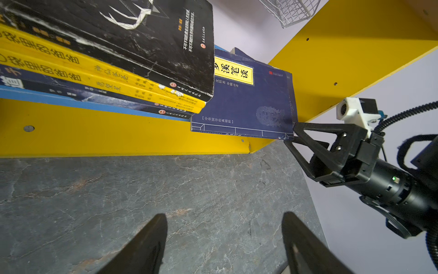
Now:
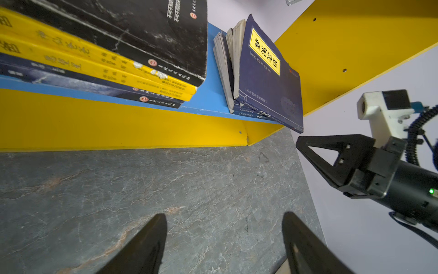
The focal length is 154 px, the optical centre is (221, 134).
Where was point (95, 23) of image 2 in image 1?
[135, 59]
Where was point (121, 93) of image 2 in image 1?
[145, 107]
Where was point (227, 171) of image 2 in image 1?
[231, 177]
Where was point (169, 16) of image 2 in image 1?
[185, 47]
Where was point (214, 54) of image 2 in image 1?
hidden
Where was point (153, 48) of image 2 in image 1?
[174, 74]
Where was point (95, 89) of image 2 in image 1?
[126, 105]
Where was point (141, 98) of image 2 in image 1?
[160, 111]
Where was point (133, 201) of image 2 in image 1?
[146, 202]
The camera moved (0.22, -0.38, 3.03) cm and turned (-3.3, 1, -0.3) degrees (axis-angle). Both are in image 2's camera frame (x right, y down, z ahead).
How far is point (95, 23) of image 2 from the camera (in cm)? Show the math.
Match in image 1: (135, 59)
Lens distortion: small, but non-square pixels can throw off triangulation
Depth by eye ≈ 9.2 cm
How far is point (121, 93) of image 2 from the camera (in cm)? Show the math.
Match in image 1: (145, 107)
Lens distortion: small
Without the rotation = (145, 107) rotated by (3.3, -1, 0.3) degrees = (141, 97)
Parallax in x = 141 - 121 = 20 px
Pixels from centre = 141 - 221 = -80 px
Depth = (focal length · move right - pixels from centre · move ahead) / parallax = (154 · 0.22 - (-80) · 3.03) / 20 = (33.88 - (-242.4)) / 20 = 276.28 / 20 = 13.8 cm
